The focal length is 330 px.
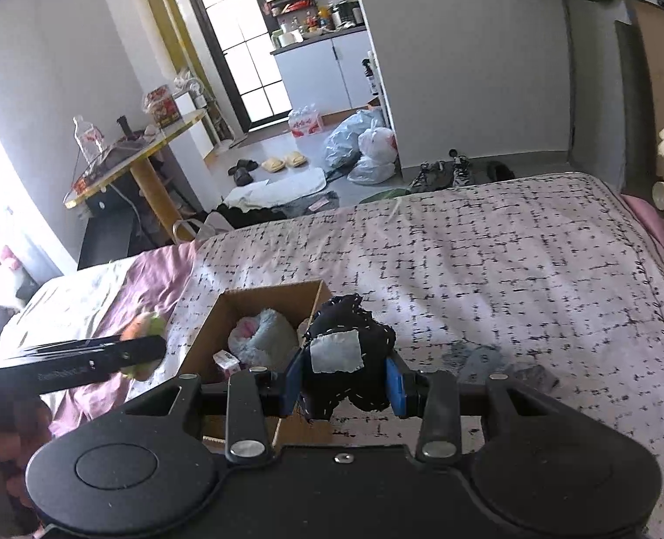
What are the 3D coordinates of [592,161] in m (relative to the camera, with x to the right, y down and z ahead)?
(1.211, -0.518, 1.104)

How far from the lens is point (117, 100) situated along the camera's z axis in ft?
4.195

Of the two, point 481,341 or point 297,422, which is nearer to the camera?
point 297,422

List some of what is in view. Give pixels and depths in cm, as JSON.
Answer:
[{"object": "grey-and-pink plush", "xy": [261, 336], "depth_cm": 36.8}, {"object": "black toy", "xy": [348, 360], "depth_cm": 13.1}]

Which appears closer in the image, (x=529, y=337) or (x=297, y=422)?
(x=297, y=422)

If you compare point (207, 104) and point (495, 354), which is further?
point (207, 104)

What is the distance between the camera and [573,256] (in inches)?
15.23

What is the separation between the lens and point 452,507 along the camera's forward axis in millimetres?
39

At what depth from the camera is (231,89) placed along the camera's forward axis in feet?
9.439

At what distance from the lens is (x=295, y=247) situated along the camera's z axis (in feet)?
2.009

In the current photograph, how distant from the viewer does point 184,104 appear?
8.124 feet

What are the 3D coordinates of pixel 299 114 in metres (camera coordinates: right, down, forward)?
(-0.267, -1.257, 2.423)

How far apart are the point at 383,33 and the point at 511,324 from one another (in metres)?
1.306

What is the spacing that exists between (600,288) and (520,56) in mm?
1310

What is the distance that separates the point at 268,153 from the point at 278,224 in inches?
81.46

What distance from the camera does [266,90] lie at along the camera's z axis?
290.6 centimetres

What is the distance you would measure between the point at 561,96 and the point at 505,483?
5.770 ft

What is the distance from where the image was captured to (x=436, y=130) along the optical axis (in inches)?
55.01
